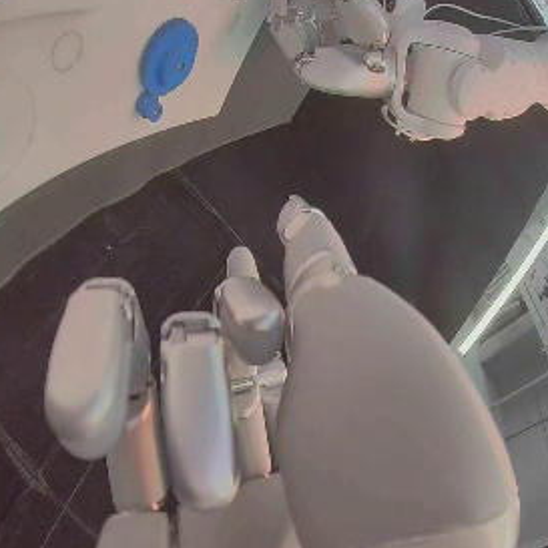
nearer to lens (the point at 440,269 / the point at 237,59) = point at 237,59
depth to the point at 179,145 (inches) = 14.4
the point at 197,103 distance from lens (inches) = 13.0
